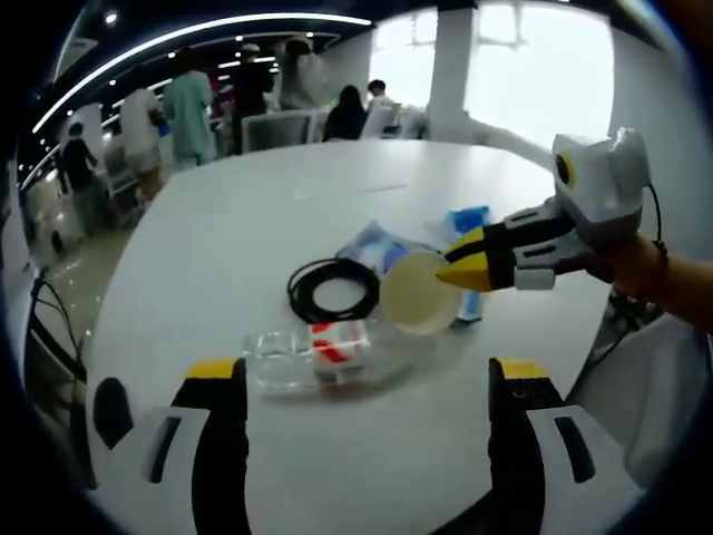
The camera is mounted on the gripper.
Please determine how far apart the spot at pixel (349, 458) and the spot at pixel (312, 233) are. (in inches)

13 in

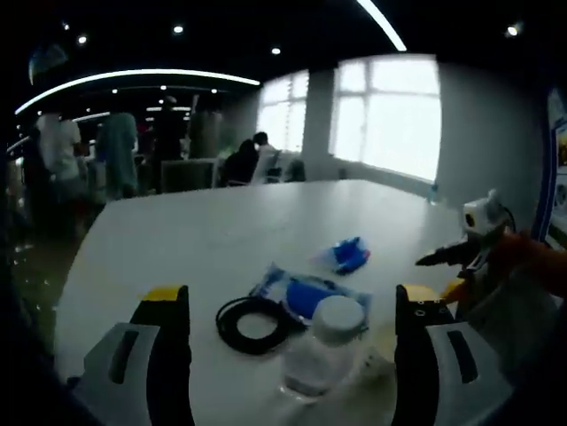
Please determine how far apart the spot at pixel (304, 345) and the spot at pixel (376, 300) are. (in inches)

7 in

